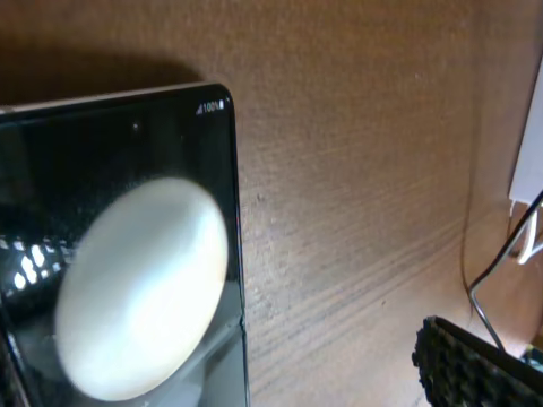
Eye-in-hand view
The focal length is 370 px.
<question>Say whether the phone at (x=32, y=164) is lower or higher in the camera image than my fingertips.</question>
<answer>In the camera image, the phone at (x=32, y=164) appears higher than the fingertips.</answer>
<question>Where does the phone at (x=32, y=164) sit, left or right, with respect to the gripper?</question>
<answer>Pretty sure it's left.</answer>
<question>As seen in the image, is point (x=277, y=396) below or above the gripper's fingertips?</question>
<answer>In the image, point (x=277, y=396) is below the gripper's fingertips.</answer>
